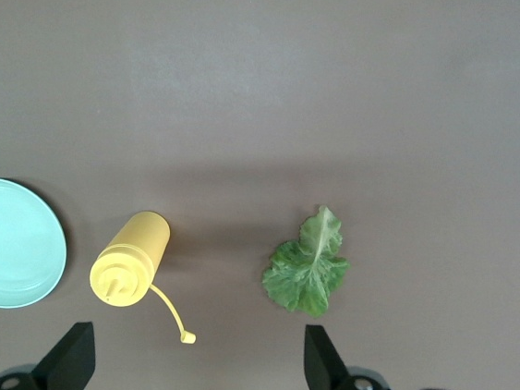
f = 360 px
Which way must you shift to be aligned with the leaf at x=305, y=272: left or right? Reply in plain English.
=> For alignment with the leaf at x=305, y=272, the direction of travel is right.
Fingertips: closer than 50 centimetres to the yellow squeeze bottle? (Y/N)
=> Y
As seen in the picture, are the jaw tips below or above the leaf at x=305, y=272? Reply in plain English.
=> In the picture, the jaw tips are below the leaf at x=305, y=272.
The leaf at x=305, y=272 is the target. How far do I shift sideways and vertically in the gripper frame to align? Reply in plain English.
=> To line the gripper up with the leaf at x=305, y=272 in its own frame, it should move 12.9 centimetres to the right and 8.2 centimetres down.
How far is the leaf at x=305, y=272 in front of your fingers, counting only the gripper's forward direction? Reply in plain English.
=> For the fingertips to be even with the leaf at x=305, y=272, the arm must advance 35.2 centimetres.
